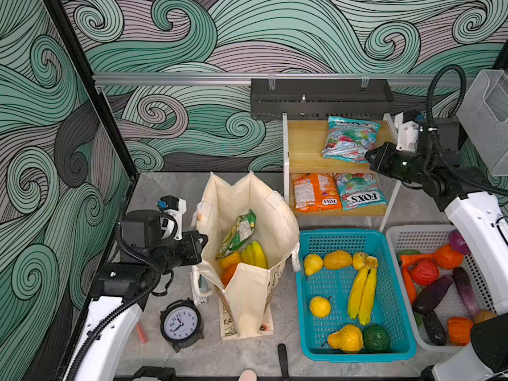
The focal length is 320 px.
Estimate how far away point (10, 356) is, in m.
0.700
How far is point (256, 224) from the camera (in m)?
0.971
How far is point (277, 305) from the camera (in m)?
0.908
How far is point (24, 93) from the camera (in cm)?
73.5
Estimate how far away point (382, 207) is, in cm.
93.0
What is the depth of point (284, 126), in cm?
85.1
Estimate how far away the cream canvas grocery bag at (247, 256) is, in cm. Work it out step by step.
Physical size ≈ 42.8 cm
Endpoints: (247, 174), (247, 337)
Size in pixels = 337 - 174 = 163 px
Depth = focal length × physical size / size in pixels = 320 × 42.8 / 163 = 84.0 cm
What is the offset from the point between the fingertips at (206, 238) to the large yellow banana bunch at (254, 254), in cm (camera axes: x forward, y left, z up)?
16.8, -10.2, -6.6
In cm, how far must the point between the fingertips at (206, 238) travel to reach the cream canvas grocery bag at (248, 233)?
21.3
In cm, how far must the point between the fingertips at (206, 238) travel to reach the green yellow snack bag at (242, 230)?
19.3
